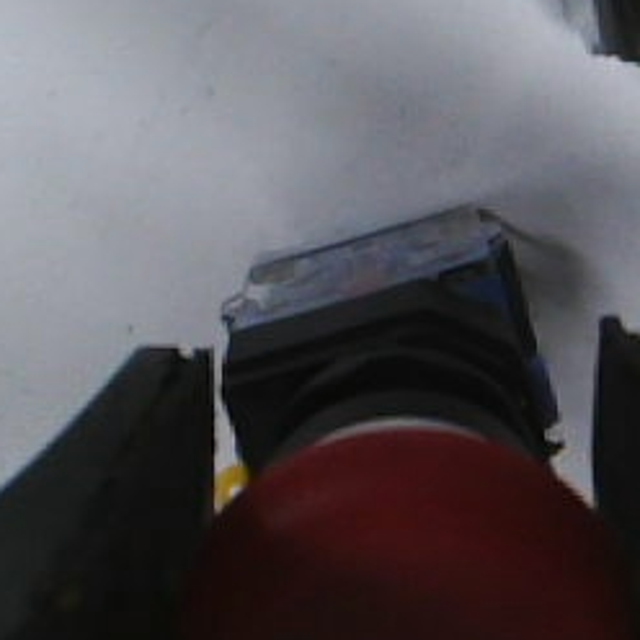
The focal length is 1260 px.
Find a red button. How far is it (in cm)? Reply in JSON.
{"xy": [406, 618], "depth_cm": 10.0}
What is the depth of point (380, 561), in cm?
10.0
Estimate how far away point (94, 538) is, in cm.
8.6
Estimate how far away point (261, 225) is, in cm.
17.2
